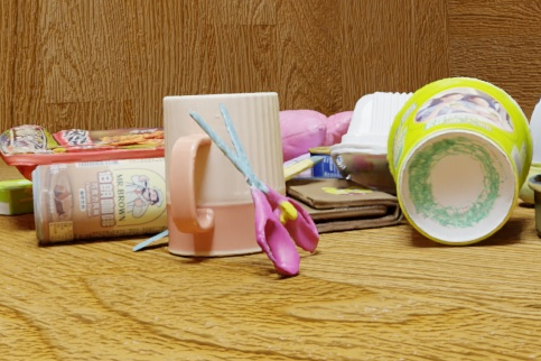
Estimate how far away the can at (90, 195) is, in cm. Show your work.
Opposite edges: (32, 204), (166, 196)
Actual span across the line of sight ≈ 10.2 cm
Apparent span = √((166 − 32)² + (204 − 196)²) = 134 px
Focal length ≈ 1030 px
Distance = focal length × actual span ÷ apparent span = 1030 × 10.2 ÷ 134 = 78.4 cm
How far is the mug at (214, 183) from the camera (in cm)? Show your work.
Opposite edges: (224, 93), (224, 256)
Actual span across the line of sight ≈ 11.0 cm
Apparent span = 256 − 93 = 163 px
Distance = focal length × actual span ÷ apparent span = 1030 × 11.0 ÷ 163 = 69.5 cm
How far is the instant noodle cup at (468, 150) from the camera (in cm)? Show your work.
Opposite edges: (458, 77), (458, 245)
Actual span across the line of sight ≈ 11.8 cm
Apparent span = 245 − 77 = 168 px
Distance = focal length × actual span ÷ apparent span = 1030 × 11.8 ÷ 168 = 72.3 cm
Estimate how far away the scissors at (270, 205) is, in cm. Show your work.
Opposite edges: (190, 112), (299, 259)
Actual span across the line of sight ≈ 11.1 cm
Apparent span = √((299 − 190)² + (259 − 112)²) = 183 px
Distance = focal length × actual span ÷ apparent span = 1030 × 11.1 ÷ 183 = 62.5 cm
